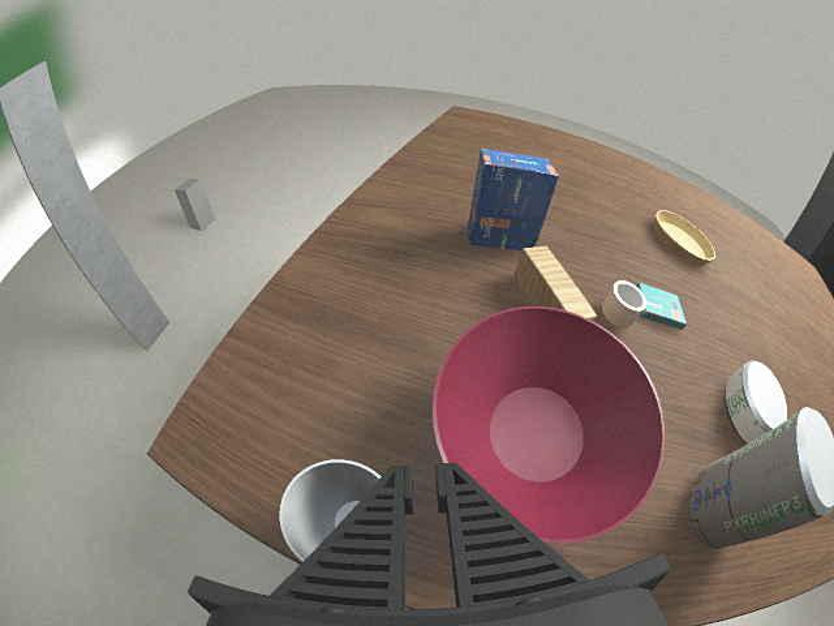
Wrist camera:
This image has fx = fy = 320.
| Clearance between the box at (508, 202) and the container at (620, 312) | 9.0 centimetres |
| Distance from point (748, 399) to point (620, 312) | 16.0 centimetres |
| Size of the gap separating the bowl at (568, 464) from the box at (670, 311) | 11.3 centimetres |
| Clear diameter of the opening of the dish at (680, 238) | 11.1 centimetres |
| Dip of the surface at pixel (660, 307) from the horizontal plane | 1 degree |
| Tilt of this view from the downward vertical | 39 degrees |
